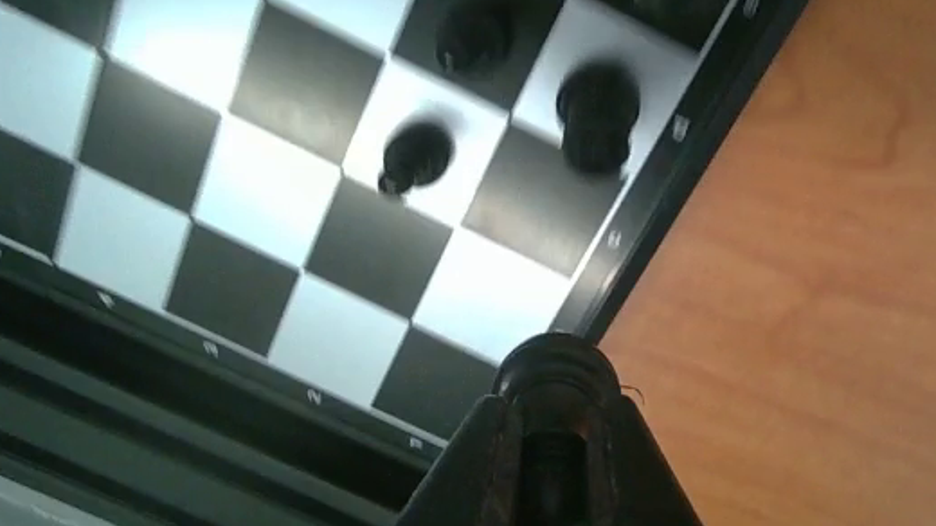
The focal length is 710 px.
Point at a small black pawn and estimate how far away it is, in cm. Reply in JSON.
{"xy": [598, 98], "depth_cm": 15.1}
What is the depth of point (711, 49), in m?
0.157
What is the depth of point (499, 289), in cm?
18.2
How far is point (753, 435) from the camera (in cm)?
21.1
